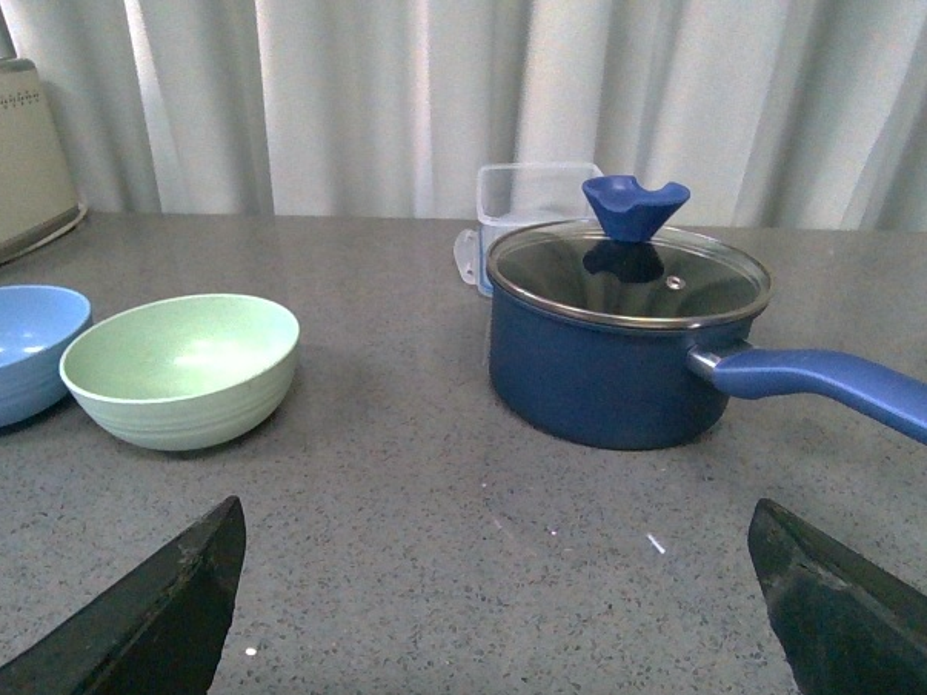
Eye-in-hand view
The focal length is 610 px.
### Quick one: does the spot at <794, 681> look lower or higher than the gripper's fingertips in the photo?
Lower.

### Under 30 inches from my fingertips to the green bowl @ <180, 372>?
Yes.

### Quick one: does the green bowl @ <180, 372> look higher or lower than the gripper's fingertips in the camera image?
Higher.

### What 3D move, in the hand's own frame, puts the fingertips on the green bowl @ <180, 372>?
Left by 7.3 inches; down by 5.5 inches; forward by 11.4 inches.

